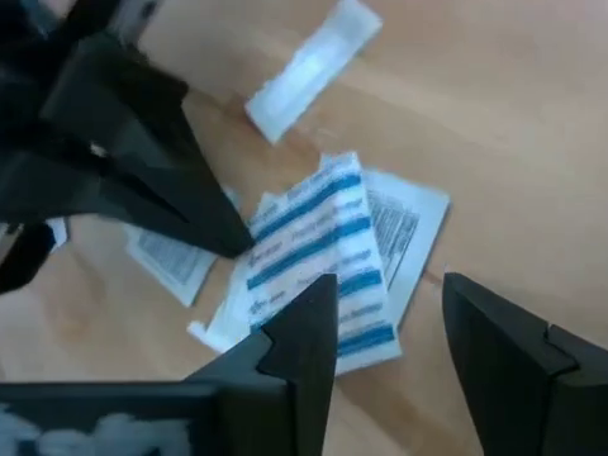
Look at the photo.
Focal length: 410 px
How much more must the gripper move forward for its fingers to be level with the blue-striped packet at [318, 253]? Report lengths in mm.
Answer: 30 mm
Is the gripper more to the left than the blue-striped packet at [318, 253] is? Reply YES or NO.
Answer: NO
